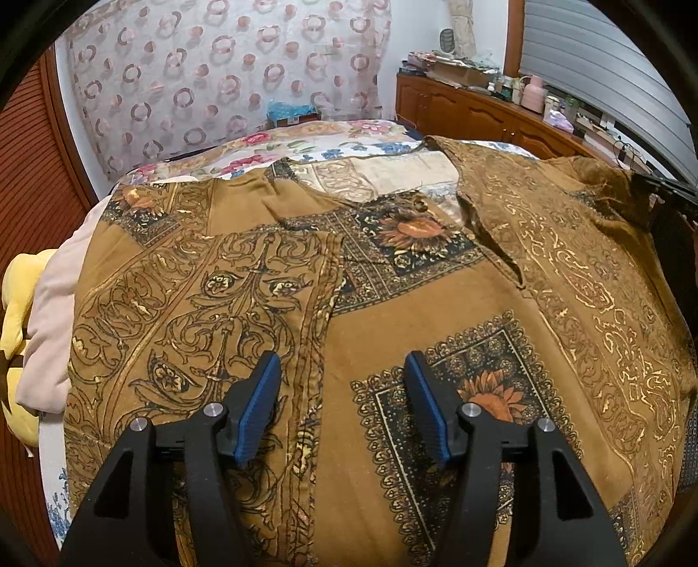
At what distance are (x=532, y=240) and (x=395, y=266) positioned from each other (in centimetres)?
12.9

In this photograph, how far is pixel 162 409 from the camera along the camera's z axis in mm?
85

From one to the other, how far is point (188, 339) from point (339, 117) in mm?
2093

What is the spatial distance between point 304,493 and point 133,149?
2.189 m

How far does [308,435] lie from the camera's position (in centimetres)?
10.1

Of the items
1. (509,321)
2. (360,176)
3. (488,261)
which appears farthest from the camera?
(360,176)

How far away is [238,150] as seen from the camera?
99.2 centimetres

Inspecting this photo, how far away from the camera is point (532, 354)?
0.379 ft

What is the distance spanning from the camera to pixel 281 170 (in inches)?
9.40

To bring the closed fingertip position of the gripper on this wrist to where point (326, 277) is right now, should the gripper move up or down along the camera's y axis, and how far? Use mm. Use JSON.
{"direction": "up", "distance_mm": 44}

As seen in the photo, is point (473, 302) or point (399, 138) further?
point (399, 138)

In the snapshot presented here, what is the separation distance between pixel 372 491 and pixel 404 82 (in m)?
2.306

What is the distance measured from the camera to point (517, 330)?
12.4 centimetres

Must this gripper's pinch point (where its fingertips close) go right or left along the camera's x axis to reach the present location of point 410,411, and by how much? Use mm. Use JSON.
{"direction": "right", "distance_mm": 30}

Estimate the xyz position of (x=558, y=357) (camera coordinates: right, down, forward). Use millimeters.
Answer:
(124, 37, 114)

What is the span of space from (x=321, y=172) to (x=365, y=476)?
244mm

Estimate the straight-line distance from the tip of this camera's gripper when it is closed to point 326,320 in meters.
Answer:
0.023

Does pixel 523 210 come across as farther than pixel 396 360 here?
Yes

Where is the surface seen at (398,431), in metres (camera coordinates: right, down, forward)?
(0.024, 0.058, 0.101)

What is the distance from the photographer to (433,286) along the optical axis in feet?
0.486

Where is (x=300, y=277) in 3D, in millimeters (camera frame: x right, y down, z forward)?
(-24, -9, 157)

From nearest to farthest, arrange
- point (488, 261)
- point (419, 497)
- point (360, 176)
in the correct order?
1. point (419, 497)
2. point (488, 261)
3. point (360, 176)

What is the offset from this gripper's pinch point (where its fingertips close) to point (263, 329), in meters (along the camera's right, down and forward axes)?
(-0.039, -0.016, 0.003)

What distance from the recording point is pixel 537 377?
0.108m

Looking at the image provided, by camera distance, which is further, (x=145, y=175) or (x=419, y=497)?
(x=145, y=175)

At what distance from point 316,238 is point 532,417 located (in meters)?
0.167

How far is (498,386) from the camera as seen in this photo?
0.110 metres
